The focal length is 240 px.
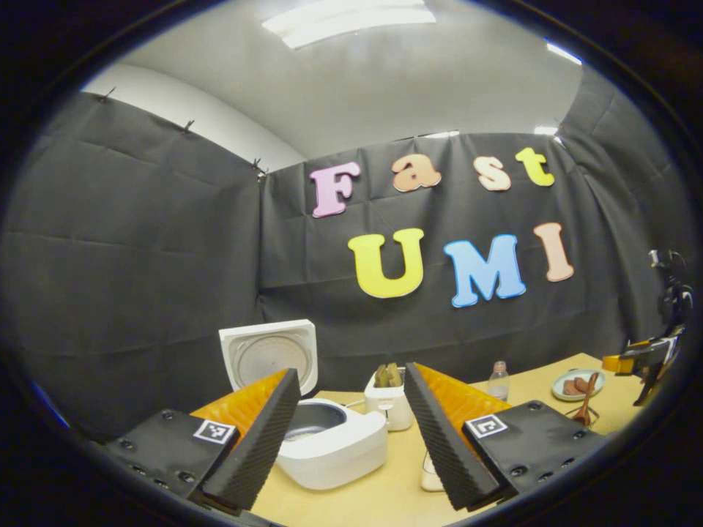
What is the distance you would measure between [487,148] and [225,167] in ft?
4.93

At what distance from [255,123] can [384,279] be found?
270.4cm

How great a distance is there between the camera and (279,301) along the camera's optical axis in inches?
44.65

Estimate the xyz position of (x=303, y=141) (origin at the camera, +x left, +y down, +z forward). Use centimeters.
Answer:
(64.8, -189.2, 274.7)

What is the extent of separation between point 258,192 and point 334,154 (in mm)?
578

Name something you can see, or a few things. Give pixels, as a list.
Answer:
- rice cooker [337,446]

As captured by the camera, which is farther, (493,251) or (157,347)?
(493,251)

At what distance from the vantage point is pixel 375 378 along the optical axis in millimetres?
625

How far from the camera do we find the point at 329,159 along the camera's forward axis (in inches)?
51.37

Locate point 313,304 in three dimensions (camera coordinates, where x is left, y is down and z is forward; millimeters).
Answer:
(178, 218, 1077)

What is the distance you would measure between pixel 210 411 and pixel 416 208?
3.623 feet

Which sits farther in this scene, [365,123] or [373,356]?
[365,123]

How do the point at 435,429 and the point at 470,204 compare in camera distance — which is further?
the point at 470,204

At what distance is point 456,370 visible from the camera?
2.722 ft

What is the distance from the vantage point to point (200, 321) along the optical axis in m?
0.81

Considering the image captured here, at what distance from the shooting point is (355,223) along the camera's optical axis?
1.13 m

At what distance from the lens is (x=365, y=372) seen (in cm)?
94.2

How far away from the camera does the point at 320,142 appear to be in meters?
2.77
